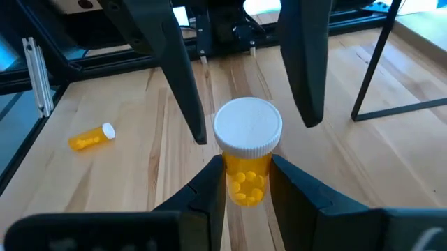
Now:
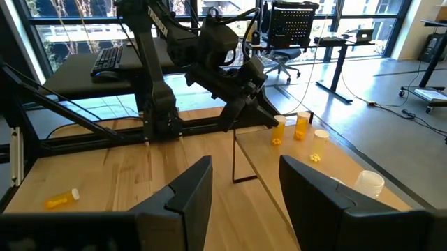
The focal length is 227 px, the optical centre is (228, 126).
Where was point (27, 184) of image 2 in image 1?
[57, 115]
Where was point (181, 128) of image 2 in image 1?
[252, 35]
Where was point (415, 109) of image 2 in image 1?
out of view
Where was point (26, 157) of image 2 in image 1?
[54, 82]
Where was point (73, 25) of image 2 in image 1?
out of view
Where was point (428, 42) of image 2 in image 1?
out of view
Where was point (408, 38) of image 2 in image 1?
out of view
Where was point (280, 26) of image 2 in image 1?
out of view
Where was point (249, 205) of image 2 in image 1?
[394, 161]
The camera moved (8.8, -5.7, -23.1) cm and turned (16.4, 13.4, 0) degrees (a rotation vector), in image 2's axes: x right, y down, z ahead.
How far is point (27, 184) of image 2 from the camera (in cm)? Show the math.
Same point in image 1: (57, 115)
Lens distortion: small
Corrected for the turn = (57, 115) rotated by (-16.4, -13.4, 0) degrees = (-55, 187)
Parallax in x = -55 − 27 = -82 px
Pixels from centre = -55 − 228 = -283 px
Depth = (focal length × move right − pixels from centre × move ahead) / parallax = (227 × 8.8 − (-283) × (-23.1)) / (-82) = (1997.6 − 6537.3) / (-82) = -4539.7 / (-82) = 55.4 cm
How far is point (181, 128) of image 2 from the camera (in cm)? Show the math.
Same point in image 1: (252, 35)
Lens distortion: small
Corrected for the turn = (252, 35) rotated by (-16.4, -13.4, 0) degrees = (198, 104)
Parallax in y = 104 − 128 = -24 px
Pixels from centre = 104 − 126 = -22 px
Depth = (focal length × move down − pixels from centre × move ahead) / parallax = (227 × (-5.7) − (-22) × (-23.1)) / (-24) = (-1293.9 − 508.2) / (-24) = -1802.1 / (-24) = 75.1 cm
